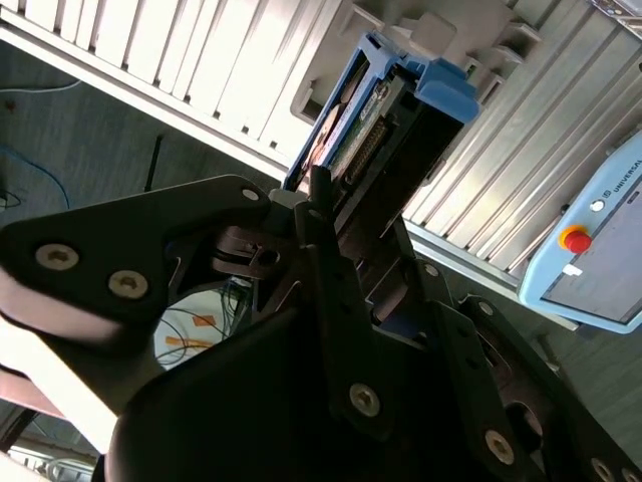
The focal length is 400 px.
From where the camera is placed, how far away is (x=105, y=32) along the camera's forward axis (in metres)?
0.455

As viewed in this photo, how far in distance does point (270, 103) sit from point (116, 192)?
1.208 metres

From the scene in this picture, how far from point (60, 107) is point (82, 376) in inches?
62.21

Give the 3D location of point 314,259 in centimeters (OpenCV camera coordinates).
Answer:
(-0.1, 0.5, 9.7)

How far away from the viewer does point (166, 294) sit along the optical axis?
0.073 metres

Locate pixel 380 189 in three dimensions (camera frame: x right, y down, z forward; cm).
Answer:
(2.0, -1.7, 13.5)

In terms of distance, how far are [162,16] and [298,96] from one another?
176 mm

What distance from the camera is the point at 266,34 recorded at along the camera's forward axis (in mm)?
452

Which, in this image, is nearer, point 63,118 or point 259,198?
point 259,198

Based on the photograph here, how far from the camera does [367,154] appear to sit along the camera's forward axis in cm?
14.0

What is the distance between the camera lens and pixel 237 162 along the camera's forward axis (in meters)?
1.394

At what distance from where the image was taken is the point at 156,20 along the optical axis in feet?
1.469

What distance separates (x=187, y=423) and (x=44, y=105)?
1626mm

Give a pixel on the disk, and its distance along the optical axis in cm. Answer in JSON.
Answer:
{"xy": [373, 125], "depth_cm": 14.0}

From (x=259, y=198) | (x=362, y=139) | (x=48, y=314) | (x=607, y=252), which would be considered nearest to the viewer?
(x=48, y=314)

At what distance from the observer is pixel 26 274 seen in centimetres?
6.4

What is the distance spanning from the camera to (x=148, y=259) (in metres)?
0.077

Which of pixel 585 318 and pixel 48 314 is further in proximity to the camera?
pixel 585 318
